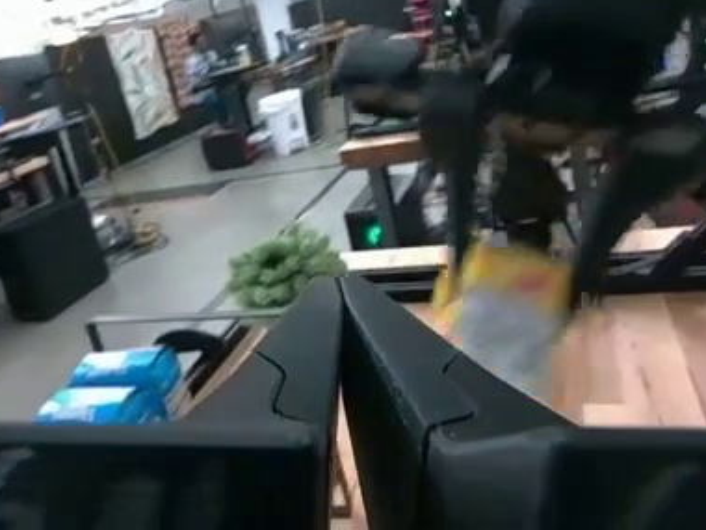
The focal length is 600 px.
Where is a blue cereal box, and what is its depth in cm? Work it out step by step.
Pixel: (104, 406)
Edges: (43, 405), (162, 405)
Apparent size = 162 − 43 = 119 px
True size ≈ 8.0 cm
Distance from the camera = focal length × true size / apparent size = 600 × 8.0 / 119 = 40.3 cm
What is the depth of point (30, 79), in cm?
451.4
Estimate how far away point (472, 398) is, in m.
0.063
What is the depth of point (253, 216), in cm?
447.4
